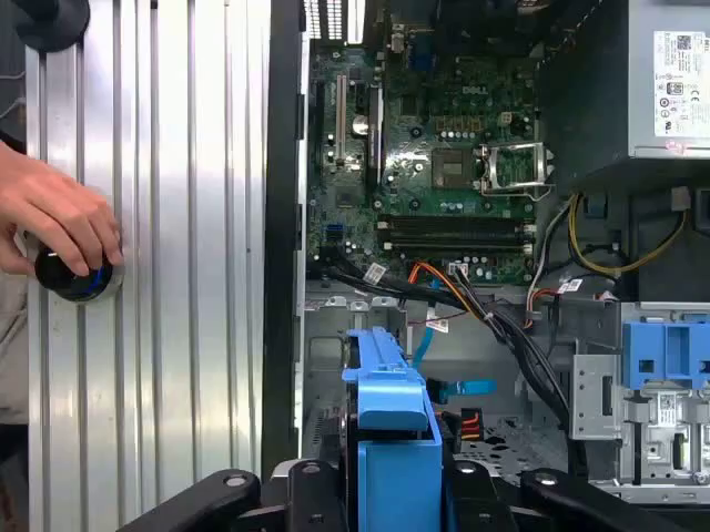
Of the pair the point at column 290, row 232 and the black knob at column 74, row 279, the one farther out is the black knob at column 74, row 279.
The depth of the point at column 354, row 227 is 45.6 centimetres.
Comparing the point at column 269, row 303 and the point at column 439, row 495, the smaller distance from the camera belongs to the point at column 439, row 495.
